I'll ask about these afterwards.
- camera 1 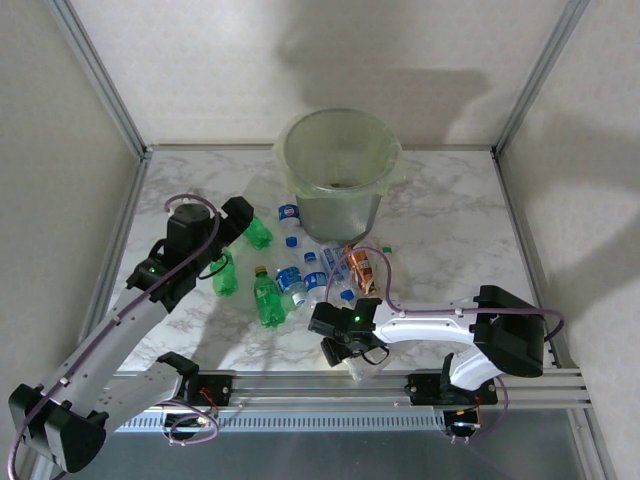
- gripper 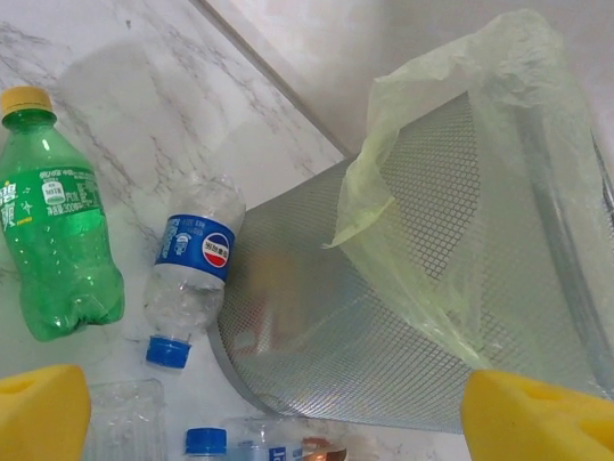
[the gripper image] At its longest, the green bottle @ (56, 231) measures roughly 6.2 in.
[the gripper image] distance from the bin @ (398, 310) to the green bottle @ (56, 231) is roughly 8.0 in
